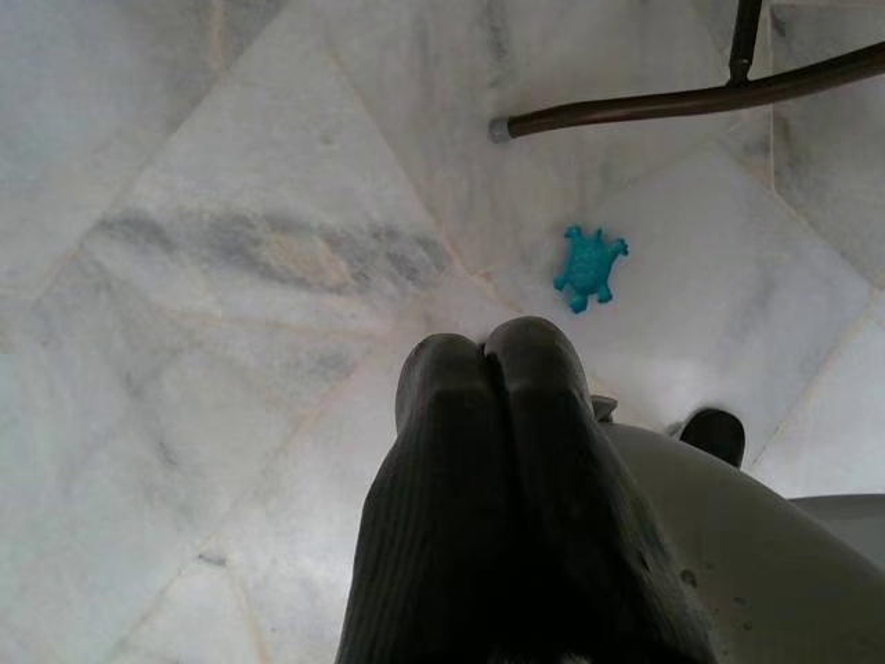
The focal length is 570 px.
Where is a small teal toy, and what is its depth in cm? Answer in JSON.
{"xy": [589, 266], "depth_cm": 64.1}
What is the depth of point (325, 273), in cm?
65.5
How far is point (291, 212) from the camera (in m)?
0.656
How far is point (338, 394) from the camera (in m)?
0.650
